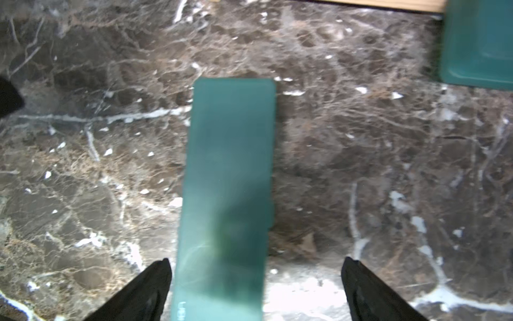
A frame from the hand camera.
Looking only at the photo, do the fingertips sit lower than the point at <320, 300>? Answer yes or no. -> No.
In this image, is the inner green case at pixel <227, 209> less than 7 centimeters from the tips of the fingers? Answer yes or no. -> Yes.
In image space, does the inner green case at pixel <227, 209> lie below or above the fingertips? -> Above.
